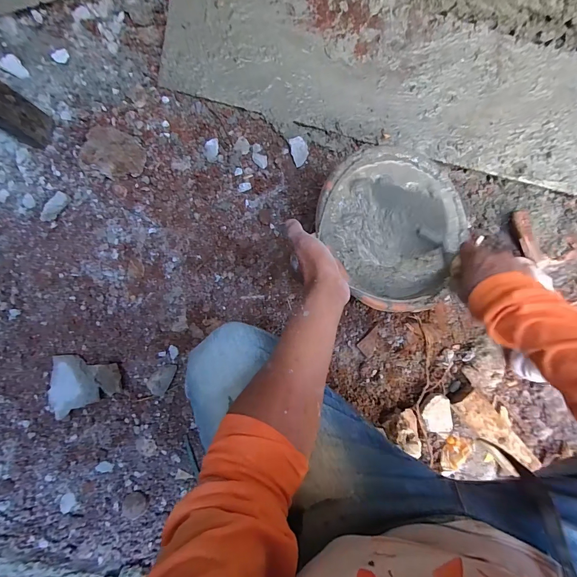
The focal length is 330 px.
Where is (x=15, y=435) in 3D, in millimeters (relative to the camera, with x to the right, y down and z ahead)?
(-505, 272, 607)

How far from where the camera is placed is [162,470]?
24.39 inches

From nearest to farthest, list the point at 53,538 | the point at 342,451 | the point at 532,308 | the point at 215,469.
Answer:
the point at 215,469
the point at 532,308
the point at 342,451
the point at 53,538

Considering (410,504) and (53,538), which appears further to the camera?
(53,538)

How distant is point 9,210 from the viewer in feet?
2.050

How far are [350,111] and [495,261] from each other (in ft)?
1.387

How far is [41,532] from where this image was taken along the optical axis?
0.580 meters

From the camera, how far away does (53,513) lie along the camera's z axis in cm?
59.4

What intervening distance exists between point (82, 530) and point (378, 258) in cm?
70.1

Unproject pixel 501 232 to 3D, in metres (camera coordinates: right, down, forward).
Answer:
(0.451, -0.117, 0.694)

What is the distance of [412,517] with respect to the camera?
34.1cm

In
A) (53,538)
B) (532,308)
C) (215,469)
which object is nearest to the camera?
(215,469)

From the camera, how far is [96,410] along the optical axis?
617 millimetres

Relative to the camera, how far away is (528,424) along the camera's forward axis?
2.281 feet

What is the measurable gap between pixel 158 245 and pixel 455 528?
0.606m

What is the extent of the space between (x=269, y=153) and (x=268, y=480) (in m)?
0.552

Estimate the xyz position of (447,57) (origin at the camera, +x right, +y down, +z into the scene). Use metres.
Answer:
(0.311, -0.451, 0.640)

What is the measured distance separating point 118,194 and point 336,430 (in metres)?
0.563

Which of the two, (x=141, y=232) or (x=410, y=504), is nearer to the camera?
(x=410, y=504)

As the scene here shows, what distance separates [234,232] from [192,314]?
17.8cm

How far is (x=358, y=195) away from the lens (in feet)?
1.692

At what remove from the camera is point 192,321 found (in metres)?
0.633

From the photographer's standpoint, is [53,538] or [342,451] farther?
[53,538]
